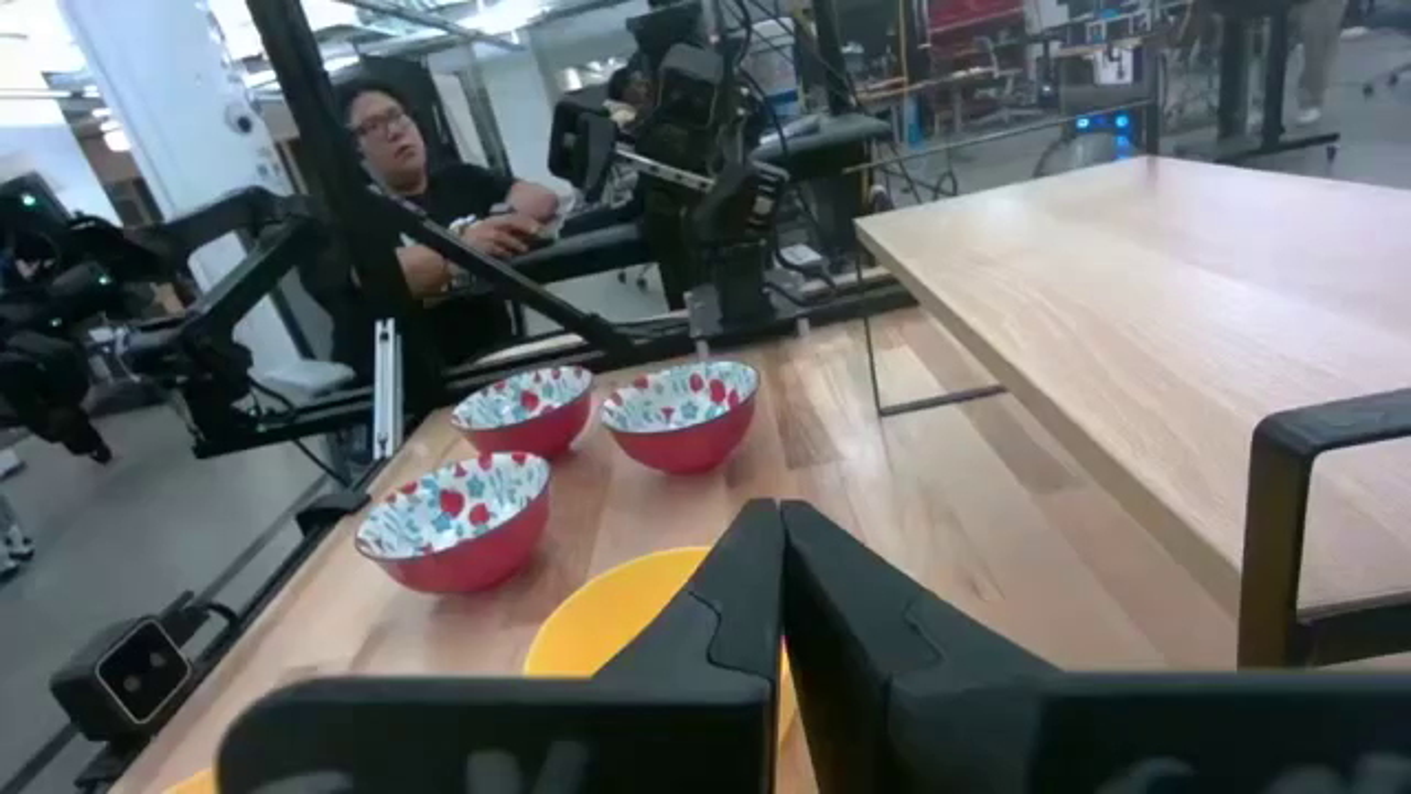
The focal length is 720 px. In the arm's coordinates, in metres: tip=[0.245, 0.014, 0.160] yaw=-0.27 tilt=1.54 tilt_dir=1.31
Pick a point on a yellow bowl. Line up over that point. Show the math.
Yellow bowl: pixel (614, 605)
Spot straight below the gripper: (807, 722)
Error right in the picture: about -0.082 m
Error up in the picture: about 0.182 m
Picture right, in the arm's axes = (cos(yaw), sin(yaw)) = (cos(-0.27), sin(-0.27)) = (0.964, -0.267)
Picture up, in the arm's axes = (-sin(yaw), cos(yaw)) = (0.267, 0.964)
Move = error right * picture right + error up * picture up = -0.082 * (0.964, -0.267) + 0.182 * (0.267, 0.964) = (-0.030, 0.197) m
New position = tip + move = (0.245, 0.014) + (-0.030, 0.197) = (0.215, 0.211) m
Length of the move = sqrt((-0.030)^2 + 0.197^2) = 0.199 m
Lined up to begin with (within 0.02 m)? 0.199 >= 0.02, so no
